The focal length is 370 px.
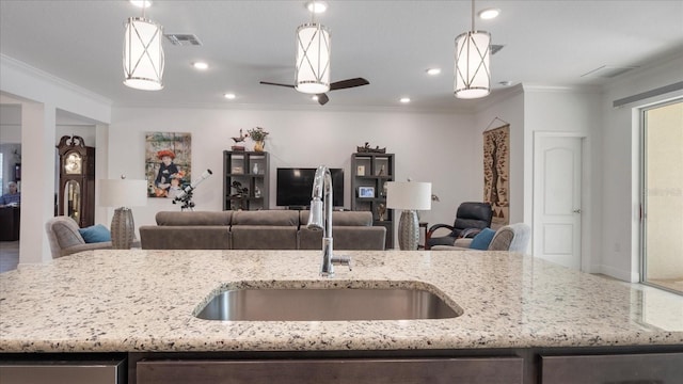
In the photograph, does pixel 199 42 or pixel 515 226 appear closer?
pixel 515 226

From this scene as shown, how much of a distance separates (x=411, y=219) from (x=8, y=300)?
2.38 meters

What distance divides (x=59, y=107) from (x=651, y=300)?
6.39 m

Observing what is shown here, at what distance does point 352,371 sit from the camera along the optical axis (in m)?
0.74

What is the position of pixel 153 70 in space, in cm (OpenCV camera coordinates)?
(-80, -52, 157)

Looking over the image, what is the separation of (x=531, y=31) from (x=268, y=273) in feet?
11.0

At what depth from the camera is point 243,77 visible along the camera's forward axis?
4.82 meters

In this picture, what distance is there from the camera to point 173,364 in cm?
72

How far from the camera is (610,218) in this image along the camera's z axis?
15.9 feet

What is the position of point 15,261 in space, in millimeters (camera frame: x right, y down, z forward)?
(-4925, 1056, 5578)

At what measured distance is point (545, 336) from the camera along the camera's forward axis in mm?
762

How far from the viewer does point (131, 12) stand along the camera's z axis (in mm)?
3078

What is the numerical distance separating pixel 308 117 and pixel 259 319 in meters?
5.49

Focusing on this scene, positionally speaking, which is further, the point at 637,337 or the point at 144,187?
the point at 144,187

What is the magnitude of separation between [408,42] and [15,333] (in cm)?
362

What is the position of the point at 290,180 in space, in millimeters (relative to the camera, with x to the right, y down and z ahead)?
(-857, -189, 6242)

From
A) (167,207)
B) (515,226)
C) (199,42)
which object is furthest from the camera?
(167,207)

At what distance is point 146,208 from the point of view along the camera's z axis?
251 inches

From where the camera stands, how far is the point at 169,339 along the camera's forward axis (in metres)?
0.72

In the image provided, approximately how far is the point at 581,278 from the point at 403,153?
5.33 m

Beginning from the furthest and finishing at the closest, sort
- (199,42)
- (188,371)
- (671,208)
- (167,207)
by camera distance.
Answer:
(167,207) > (671,208) > (199,42) > (188,371)

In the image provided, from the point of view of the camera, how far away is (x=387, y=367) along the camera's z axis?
743 mm
